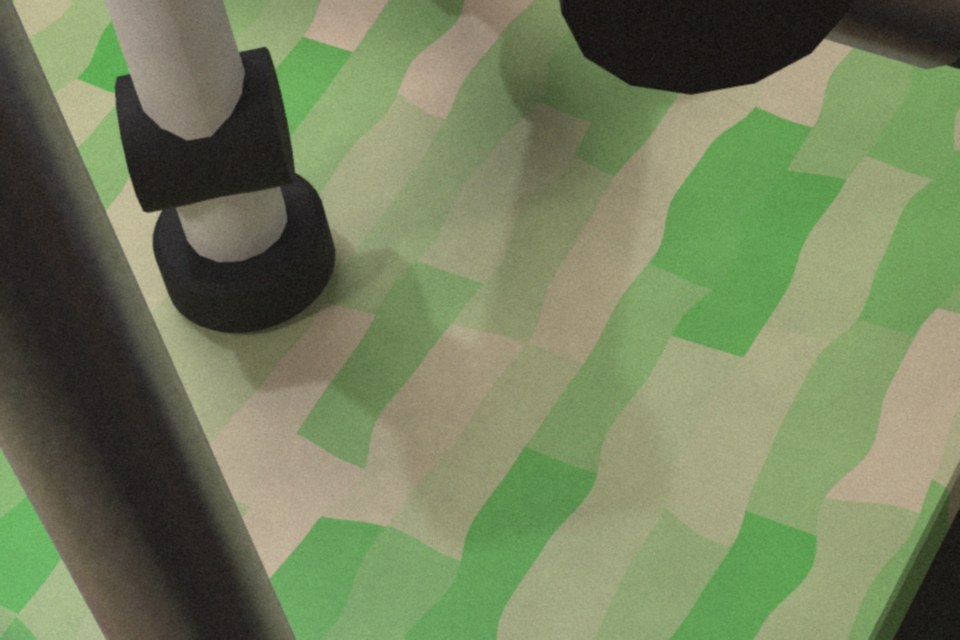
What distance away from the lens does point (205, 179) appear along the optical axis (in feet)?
3.766

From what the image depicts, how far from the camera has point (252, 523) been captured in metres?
1.149

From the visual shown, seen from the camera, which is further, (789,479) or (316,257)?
(316,257)

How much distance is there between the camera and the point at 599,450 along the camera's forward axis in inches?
45.15

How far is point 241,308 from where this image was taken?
120.1cm

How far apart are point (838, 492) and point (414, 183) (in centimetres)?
27.7

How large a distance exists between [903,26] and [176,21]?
22.04 inches

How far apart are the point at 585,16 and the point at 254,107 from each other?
1.969ft

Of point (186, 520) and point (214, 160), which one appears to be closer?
point (186, 520)

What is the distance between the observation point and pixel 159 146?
3.737 ft

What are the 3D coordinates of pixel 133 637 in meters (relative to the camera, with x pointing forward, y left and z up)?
(0.716, 0.095, -0.087)

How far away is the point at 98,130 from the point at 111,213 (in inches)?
2.34

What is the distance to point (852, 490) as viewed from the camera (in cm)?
111.4

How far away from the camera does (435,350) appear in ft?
3.925

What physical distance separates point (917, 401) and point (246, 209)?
312 mm

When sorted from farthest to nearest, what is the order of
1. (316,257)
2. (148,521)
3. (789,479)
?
(316,257) → (789,479) → (148,521)

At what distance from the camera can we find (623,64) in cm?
56.2

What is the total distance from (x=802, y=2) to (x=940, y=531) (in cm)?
59.8

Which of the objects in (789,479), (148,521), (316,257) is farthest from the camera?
(316,257)

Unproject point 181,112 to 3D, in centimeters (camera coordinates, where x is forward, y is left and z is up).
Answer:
(112.5, 12.9, 9.0)

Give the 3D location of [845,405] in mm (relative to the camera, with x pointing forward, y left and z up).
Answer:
(1143, -161, -38)

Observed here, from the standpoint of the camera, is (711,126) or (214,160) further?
(711,126)

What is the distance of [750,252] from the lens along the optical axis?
1207mm
